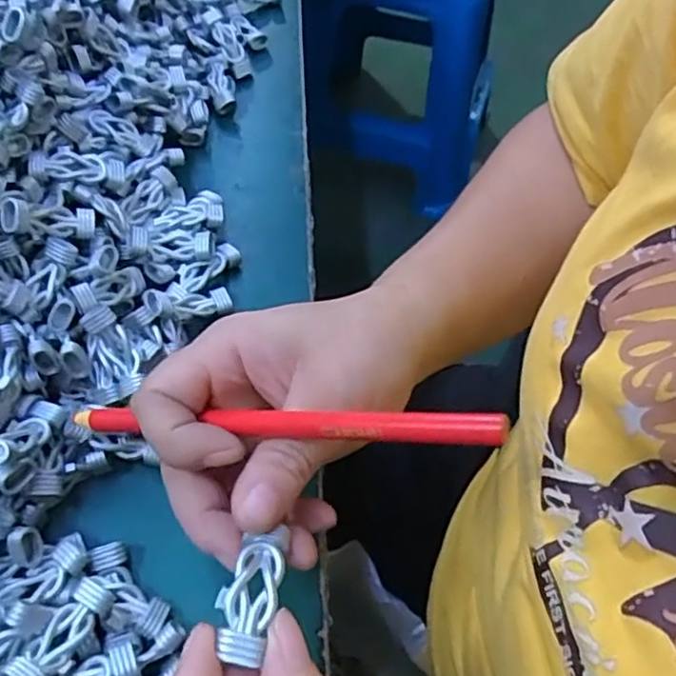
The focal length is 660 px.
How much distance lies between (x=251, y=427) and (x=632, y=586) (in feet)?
0.41

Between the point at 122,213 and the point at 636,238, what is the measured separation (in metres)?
0.26

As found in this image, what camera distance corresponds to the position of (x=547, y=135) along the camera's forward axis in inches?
13.17

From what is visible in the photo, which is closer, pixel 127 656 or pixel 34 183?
pixel 127 656

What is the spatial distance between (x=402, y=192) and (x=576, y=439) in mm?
1054

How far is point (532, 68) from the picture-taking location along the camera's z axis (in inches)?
64.15

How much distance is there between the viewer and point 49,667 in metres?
0.24

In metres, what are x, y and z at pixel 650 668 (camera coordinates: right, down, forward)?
(0.082, 0.086, 0.173)

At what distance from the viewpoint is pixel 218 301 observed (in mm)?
350

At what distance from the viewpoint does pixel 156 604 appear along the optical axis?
0.876 feet

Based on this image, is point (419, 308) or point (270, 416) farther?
point (419, 308)

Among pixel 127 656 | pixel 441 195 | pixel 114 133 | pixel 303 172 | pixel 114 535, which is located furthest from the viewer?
pixel 441 195

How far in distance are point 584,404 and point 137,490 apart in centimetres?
19.7

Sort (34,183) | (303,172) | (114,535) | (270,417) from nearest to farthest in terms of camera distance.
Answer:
(270,417)
(114,535)
(34,183)
(303,172)

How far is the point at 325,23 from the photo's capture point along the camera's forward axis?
1.03 meters

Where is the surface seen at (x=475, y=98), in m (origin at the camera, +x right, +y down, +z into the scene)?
(0.257, -0.447, 1.237)

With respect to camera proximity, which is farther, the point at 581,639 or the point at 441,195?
the point at 441,195

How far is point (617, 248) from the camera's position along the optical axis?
21.1 cm

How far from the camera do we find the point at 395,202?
1.23m

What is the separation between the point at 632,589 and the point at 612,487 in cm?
2.9

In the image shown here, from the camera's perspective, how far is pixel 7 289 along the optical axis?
304 mm

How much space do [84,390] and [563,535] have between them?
0.726 ft

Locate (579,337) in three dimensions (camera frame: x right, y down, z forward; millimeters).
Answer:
(80, 0, 219)
